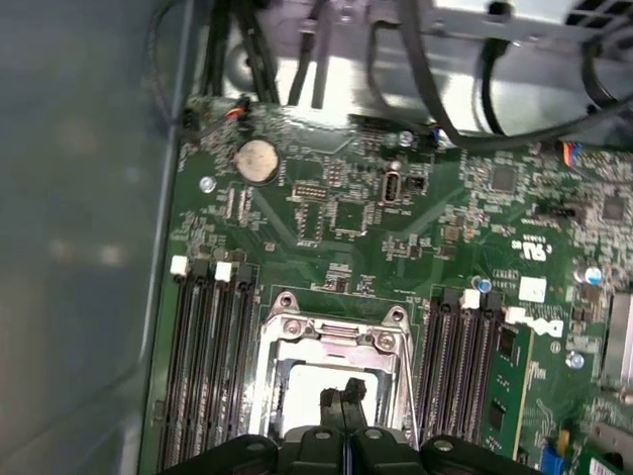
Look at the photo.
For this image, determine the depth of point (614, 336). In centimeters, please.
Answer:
Looks like 19.7cm.
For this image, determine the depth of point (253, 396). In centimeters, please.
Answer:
Looks like 20.0cm.
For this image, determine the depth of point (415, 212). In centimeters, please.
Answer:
Looks like 20.2cm.
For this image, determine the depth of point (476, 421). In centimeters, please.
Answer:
Looks like 19.8cm.
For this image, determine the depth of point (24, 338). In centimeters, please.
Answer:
Looks like 10.9cm.
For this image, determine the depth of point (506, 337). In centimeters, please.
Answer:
Looks like 18.7cm.
